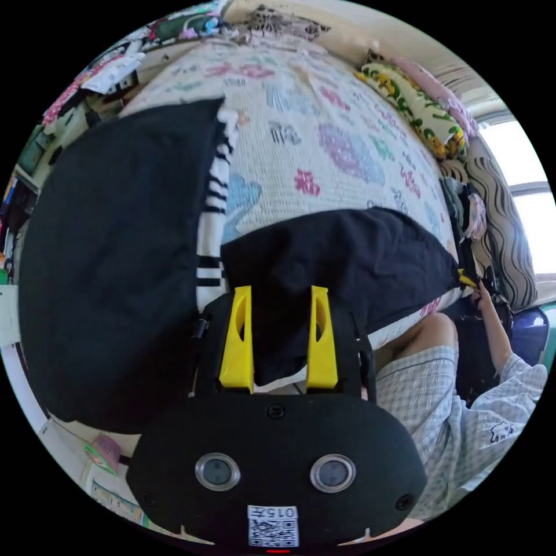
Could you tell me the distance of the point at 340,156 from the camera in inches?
10.46

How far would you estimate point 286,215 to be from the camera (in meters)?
0.223

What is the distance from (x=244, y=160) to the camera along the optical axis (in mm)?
202

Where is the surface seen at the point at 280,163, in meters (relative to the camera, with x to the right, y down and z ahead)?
(-0.001, -0.193, 0.221)

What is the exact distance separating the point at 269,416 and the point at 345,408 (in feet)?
0.089

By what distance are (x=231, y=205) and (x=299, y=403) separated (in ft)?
0.732

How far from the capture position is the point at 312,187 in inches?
9.38

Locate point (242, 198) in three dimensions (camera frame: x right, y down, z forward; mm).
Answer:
(-54, -117, 204)

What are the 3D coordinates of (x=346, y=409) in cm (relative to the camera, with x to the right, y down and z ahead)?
(2.3, 4.5, 4.5)

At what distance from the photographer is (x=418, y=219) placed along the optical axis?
352 mm

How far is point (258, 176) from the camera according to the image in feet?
0.689

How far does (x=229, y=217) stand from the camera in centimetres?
19.8

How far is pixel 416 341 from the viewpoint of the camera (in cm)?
37.6

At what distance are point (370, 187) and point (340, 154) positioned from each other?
97 millimetres

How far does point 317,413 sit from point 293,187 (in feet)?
0.875

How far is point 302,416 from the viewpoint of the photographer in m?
0.044

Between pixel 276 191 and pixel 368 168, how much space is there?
0.259 meters

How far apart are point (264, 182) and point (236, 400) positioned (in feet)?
0.828
